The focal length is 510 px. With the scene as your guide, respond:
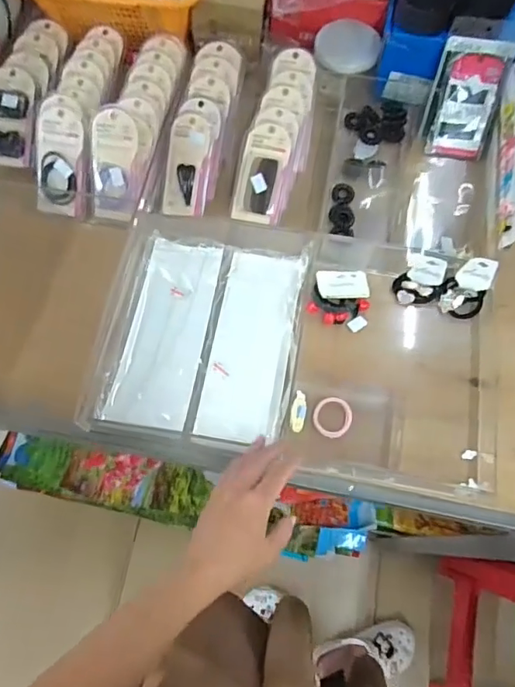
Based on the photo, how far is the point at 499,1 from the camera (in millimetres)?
653

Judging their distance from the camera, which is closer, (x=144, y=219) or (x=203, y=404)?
(x=203, y=404)

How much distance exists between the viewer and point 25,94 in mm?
719

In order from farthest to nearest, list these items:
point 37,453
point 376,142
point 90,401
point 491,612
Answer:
point 37,453, point 491,612, point 376,142, point 90,401

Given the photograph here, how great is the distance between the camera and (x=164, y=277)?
0.69 meters

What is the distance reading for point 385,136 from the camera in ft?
2.54

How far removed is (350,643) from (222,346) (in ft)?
2.77

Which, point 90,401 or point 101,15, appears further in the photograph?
point 101,15

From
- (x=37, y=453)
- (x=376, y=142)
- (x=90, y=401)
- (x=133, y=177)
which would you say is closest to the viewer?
(x=90, y=401)

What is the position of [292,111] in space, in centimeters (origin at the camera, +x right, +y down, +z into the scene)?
(5.0, -32.8, 71.8)

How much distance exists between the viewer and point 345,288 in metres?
0.69

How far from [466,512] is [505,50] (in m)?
0.60

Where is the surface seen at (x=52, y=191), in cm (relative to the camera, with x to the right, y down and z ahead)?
(-28.3, -21.0, 70.3)

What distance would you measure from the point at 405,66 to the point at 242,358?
1.630 ft

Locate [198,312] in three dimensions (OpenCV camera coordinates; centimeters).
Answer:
(-7.8, -4.0, 67.3)

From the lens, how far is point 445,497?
23.14 inches

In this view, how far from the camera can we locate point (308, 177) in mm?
755

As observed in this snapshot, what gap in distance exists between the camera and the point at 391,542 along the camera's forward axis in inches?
47.48

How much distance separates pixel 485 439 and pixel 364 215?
347 mm

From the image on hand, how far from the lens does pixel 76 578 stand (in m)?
1.15

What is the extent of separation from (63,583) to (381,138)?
1.11 meters

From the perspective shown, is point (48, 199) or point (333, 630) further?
point (333, 630)

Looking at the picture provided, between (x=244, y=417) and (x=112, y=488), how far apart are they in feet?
1.94
